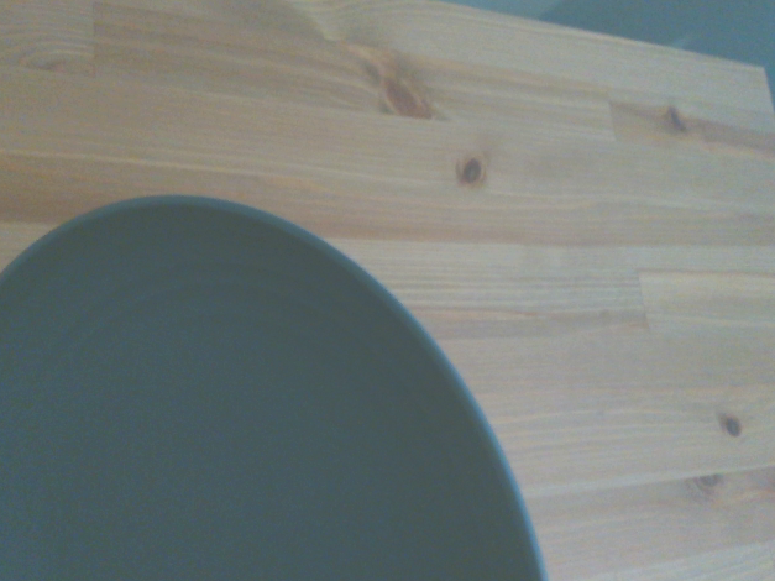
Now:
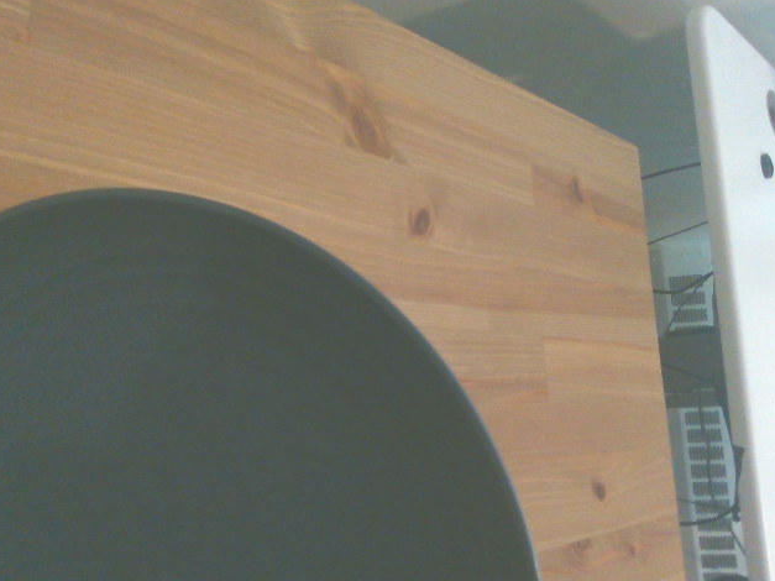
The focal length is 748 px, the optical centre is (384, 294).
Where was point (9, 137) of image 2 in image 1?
[81, 144]
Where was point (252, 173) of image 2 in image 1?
[288, 147]
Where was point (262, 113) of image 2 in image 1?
[295, 97]
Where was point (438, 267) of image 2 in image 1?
[494, 211]
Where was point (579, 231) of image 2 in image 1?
[682, 162]
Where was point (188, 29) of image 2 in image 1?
[222, 42]
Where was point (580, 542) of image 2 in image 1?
[704, 473]
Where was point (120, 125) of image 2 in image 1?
[168, 124]
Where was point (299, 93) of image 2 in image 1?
[331, 76]
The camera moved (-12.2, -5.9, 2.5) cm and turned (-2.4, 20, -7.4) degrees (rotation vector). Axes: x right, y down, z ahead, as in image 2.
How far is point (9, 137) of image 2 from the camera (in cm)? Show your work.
In image 1: (81, 144)
Lens distortion: small
With the camera's turn undone = (81, 144) rotated by (2.4, -20, 7.4) degrees = (-263, 3)
Shift in x = -263 - 9 = -272 px
Pixels from centre = -263 - 384 = -647 px
Depth = (focal length * move right - pixels from centre * move ahead) / shift = (748 * (-12.2) - (-647) * 2.5) / (-272) = (-9125.6 - (-1617.5)) / (-272) = -7508.1 / (-272) = 27.6 cm
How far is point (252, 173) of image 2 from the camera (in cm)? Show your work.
In image 1: (288, 147)
Lens distortion: small
With the camera's turn undone = (288, 147) rotated by (2.4, -20, 7.4) degrees = (22, 65)
Shift in x = 22 - 252 = -230 px
Pixels from centre = 22 - 384 = -362 px
Depth = (focal length * move right - pixels from centre * move ahead) / shift = (748 * (-12.2) - (-362) * 2.5) / (-230) = (-9125.6 - (-905)) / (-230) = -8220.6 / (-230) = 35.7 cm
